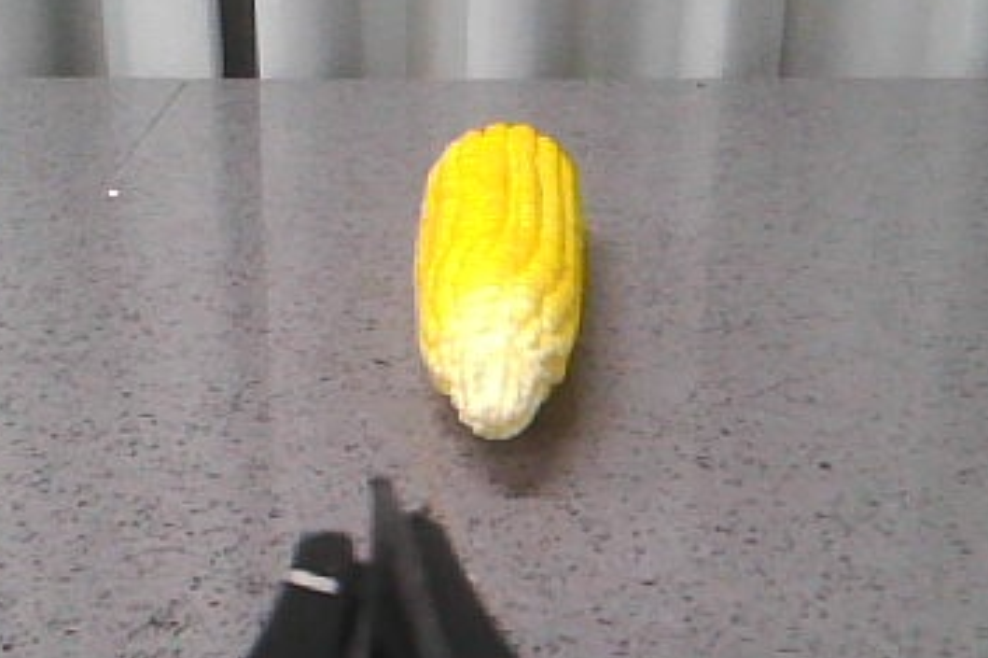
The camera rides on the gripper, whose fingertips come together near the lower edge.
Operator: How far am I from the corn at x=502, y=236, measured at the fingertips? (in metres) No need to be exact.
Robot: approximately 0.26 m
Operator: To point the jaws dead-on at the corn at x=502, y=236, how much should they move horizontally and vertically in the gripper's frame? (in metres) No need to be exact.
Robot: right 0.04 m; down 0.06 m
